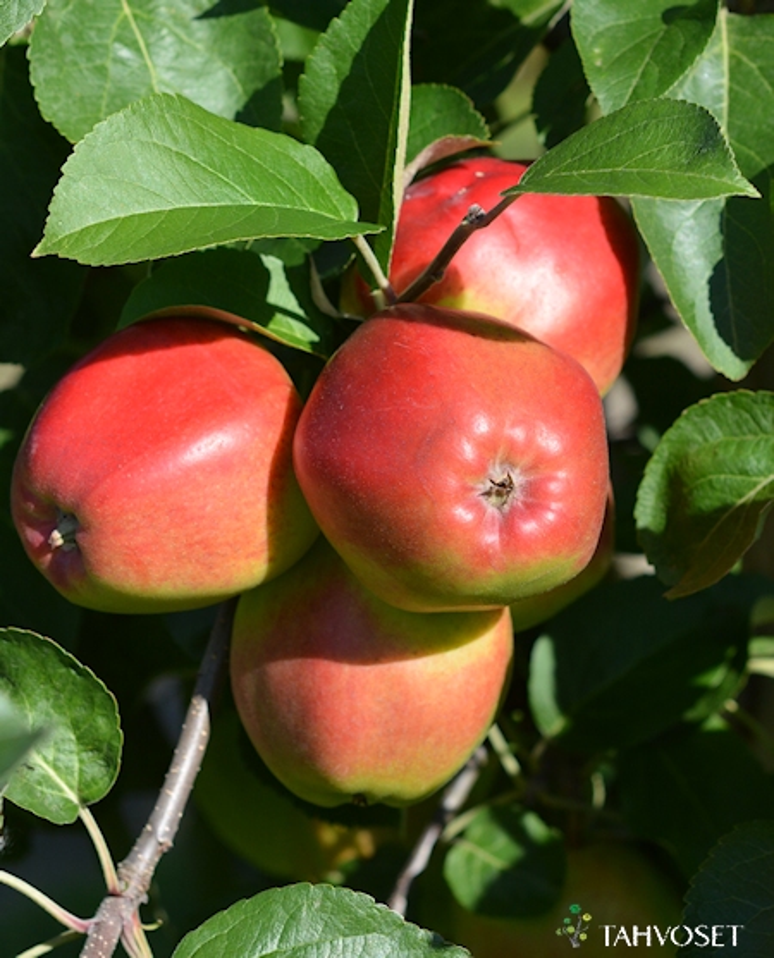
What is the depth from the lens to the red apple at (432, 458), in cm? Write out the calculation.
Edge pixels: (293, 458), (608, 458)
True size across the line of sight: about 6.1 cm
Size in pixels = 608 - 293 = 315 px
Focal length: about 4490 px
Distance = focal length * true size / size in pixels = 4490 * 6.1 / 315 = 86.9 cm
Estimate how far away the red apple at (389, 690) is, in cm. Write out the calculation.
Edge pixels: (230, 669), (508, 669)
True size across the line of sight: about 5.6 cm
Size in pixels = 508 - 230 = 278 px
Distance = focal length * true size / size in pixels = 4490 * 5.6 / 278 = 90.4 cm
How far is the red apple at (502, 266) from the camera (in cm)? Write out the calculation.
Edge pixels: (403, 197), (633, 313)
True size across the line of sight: about 5.3 cm
Size in pixels = sqrt((633 - 403)^2 + (313 - 197)^2) = 258 px
Distance = focal length * true size / size in pixels = 4490 * 5.3 / 258 = 92.2 cm
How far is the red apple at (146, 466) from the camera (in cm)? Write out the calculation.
Edge pixels: (13, 517), (313, 517)
True size across the line of sight: about 6.0 cm
Size in pixels = 313 - 13 = 300 px
Distance = focal length * true size / size in pixels = 4490 * 6.0 / 300 = 89.8 cm
